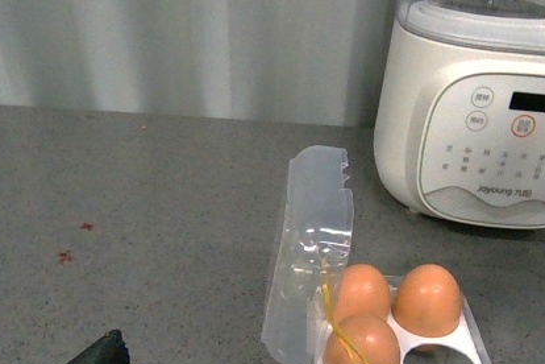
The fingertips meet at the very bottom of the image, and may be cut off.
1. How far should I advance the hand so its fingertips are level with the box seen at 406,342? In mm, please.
approximately 158 millimeters
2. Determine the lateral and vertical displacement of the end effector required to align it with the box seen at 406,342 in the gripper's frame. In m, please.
right: 0.056 meters and down: 0.135 meters
